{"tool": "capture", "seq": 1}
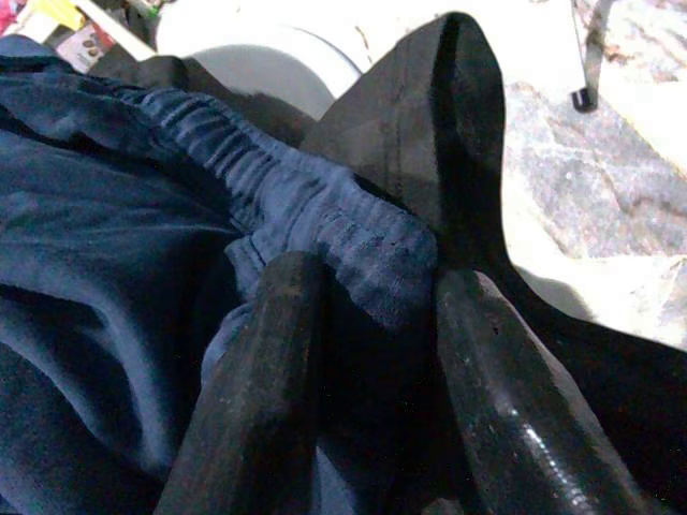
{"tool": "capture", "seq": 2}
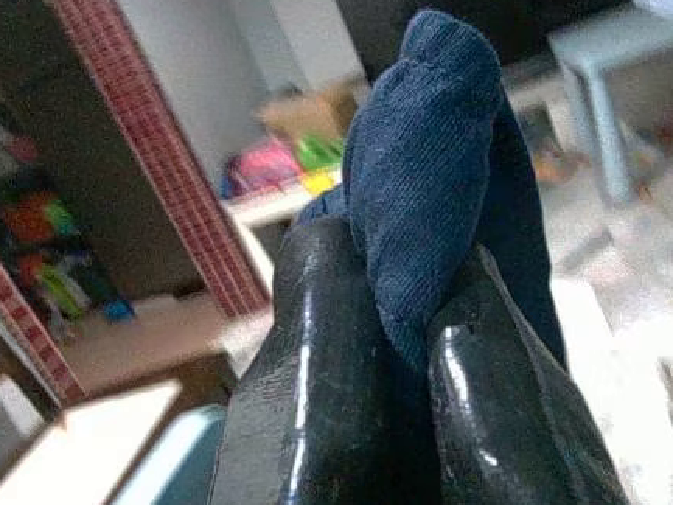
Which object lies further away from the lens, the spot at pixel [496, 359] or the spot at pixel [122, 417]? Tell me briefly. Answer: The spot at pixel [122, 417].
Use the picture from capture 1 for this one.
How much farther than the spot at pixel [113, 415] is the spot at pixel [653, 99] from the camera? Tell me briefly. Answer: About 55.7 centimeters further away.
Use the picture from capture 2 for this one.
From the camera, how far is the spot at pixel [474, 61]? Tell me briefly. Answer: That's 7.8 centimeters.
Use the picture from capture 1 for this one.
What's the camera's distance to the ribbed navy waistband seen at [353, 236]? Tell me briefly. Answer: That's 9.4 centimeters.
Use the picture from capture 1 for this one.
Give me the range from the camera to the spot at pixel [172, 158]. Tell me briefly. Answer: I'd estimate 16.8 centimeters.
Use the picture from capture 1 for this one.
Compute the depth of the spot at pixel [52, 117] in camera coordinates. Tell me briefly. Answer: Depth: 16.5 centimeters.
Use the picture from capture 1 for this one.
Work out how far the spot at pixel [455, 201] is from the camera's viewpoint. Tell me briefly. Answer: I'd say 11.2 centimeters.
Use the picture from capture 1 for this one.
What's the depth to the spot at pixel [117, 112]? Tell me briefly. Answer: Close to 17.3 centimeters.
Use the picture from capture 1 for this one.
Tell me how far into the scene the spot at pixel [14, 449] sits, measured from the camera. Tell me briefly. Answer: The depth is 8.4 centimeters.
